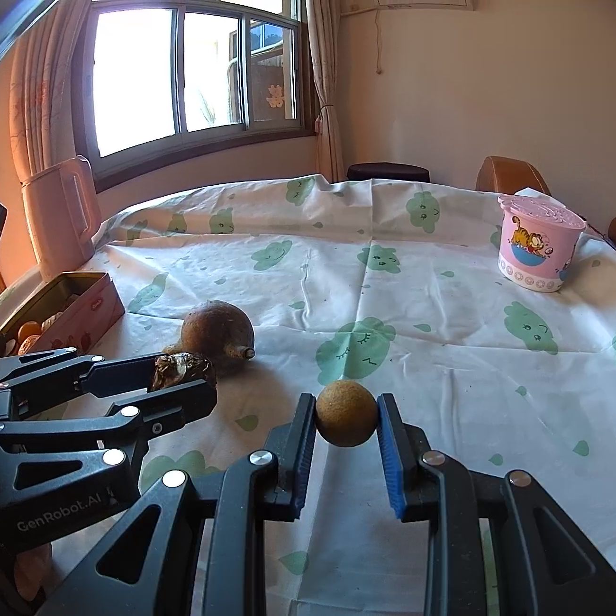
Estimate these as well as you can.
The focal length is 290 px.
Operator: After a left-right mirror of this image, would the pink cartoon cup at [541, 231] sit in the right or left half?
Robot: Left.
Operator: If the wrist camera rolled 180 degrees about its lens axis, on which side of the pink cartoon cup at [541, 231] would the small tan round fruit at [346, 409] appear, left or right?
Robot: Right.
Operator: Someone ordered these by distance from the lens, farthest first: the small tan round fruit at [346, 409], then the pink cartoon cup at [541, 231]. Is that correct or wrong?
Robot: Wrong.
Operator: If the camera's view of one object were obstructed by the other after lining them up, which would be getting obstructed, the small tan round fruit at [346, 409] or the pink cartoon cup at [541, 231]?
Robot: The pink cartoon cup.
